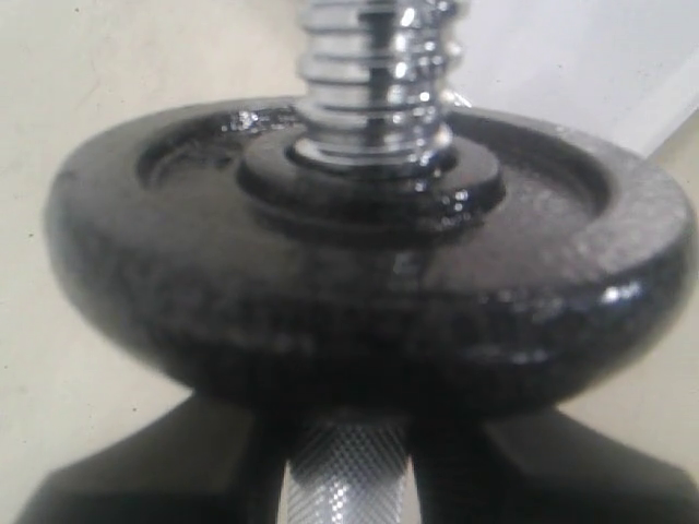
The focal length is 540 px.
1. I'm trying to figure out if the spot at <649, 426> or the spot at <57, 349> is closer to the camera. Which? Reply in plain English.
When the spot at <649, 426> and the spot at <57, 349> are compared by distance to the camera, the closer is the spot at <649, 426>.
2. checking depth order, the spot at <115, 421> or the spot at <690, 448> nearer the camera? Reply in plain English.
Of the spot at <115, 421> and the spot at <690, 448>, the one in front from the camera's view is the spot at <690, 448>.
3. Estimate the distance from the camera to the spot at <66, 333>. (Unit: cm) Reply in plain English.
From the viewpoint of this photo, the spot at <66, 333> is 27.7 cm away.
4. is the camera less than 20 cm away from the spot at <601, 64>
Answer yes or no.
no
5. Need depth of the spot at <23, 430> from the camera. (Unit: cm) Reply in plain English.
The depth of the spot at <23, 430> is 26.9 cm.
